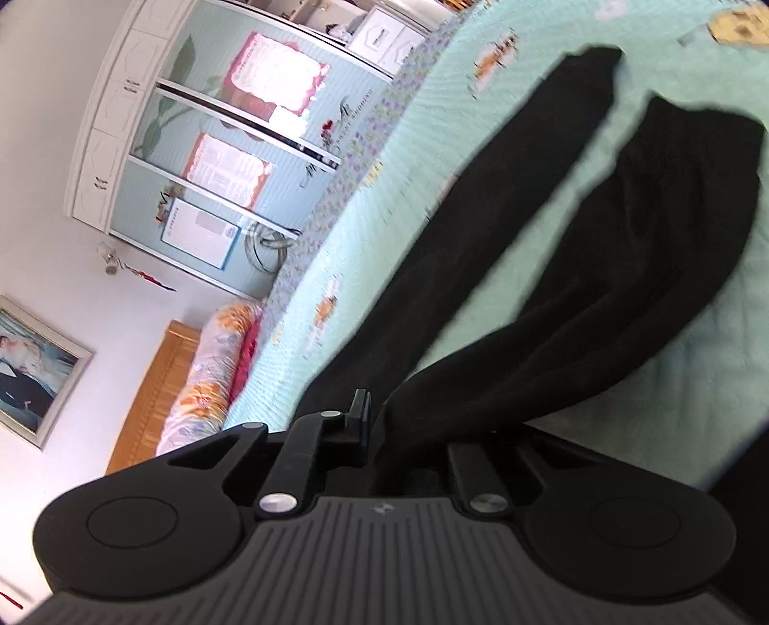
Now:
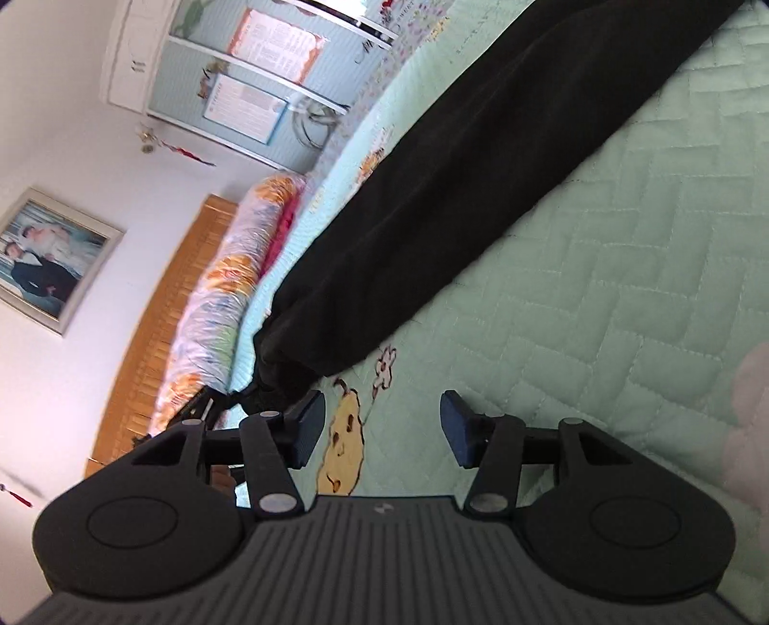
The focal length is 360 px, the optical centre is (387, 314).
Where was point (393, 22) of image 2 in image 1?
[333, 144]
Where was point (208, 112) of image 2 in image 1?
[166, 236]
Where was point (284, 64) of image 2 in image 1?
[234, 190]
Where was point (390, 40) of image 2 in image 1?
[331, 162]
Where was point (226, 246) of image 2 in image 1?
[195, 374]
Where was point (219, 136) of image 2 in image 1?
[177, 260]
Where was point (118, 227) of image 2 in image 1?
[88, 348]
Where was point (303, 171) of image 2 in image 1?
[258, 297]
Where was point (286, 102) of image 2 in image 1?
[238, 227]
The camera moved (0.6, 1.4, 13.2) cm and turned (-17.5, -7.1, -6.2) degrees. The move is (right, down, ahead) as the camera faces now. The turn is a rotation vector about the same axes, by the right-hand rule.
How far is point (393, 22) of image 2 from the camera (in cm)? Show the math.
In image 1: (333, 144)
Lens distortion: too large to triangulate
Depth ≈ 172.5 cm
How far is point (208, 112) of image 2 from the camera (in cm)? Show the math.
In image 1: (166, 236)
Lens distortion: too large to triangulate
Depth ≈ 221.6 cm
